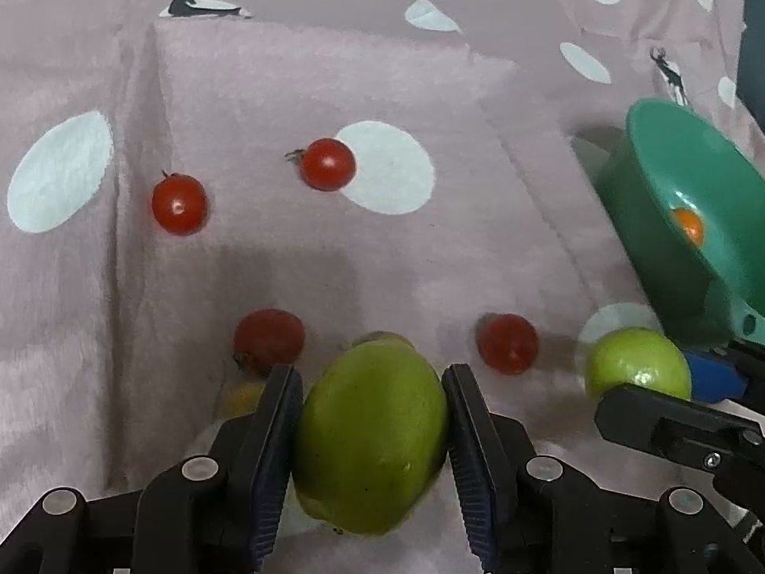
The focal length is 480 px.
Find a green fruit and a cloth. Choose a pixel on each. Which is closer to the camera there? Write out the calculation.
Green fruit: at (372, 450), depth ~ 8.8 cm
Cloth: at (299, 69), depth ~ 29.1 cm
Depths: 8.8 < 29.1
Answer: green fruit
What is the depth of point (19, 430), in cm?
13.9
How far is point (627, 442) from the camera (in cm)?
12.0
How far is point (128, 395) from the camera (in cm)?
16.6
